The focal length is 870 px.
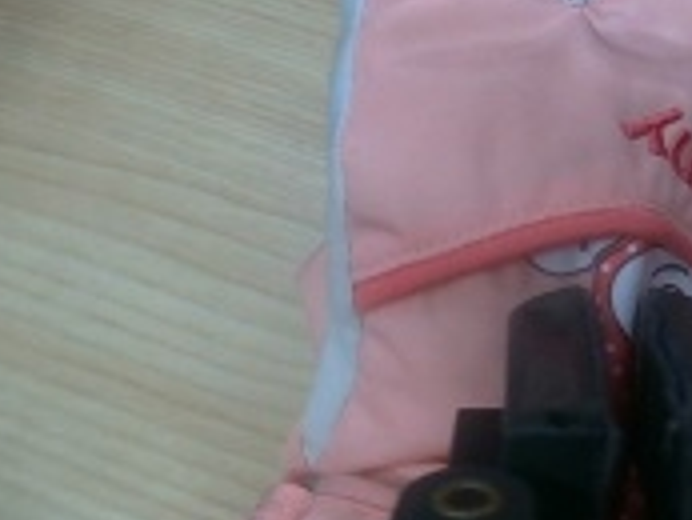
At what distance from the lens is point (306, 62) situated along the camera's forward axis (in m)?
0.231

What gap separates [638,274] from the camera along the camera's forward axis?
105mm

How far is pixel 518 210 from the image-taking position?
0.107m

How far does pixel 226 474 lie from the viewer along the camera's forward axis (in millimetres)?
186

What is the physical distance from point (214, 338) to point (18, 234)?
0.207ft

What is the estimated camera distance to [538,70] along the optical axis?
114 mm

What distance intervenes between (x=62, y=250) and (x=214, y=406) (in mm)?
61

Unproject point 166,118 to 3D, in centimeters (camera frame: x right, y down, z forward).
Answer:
(-4.4, -3.5, 23.6)

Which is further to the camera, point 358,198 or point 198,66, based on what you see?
point 198,66

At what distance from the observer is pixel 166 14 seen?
0.254 metres

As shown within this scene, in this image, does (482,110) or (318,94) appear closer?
(482,110)

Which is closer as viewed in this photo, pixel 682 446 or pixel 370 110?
pixel 682 446

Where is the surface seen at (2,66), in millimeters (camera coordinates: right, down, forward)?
(-90, -52, 263)

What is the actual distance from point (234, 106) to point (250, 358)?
69 mm

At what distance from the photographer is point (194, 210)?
22.0 cm

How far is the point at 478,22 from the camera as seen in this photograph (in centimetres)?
12.0

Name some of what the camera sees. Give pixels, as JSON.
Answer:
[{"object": "cuff", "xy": [618, 326]}]

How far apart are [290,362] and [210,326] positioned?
0.072ft
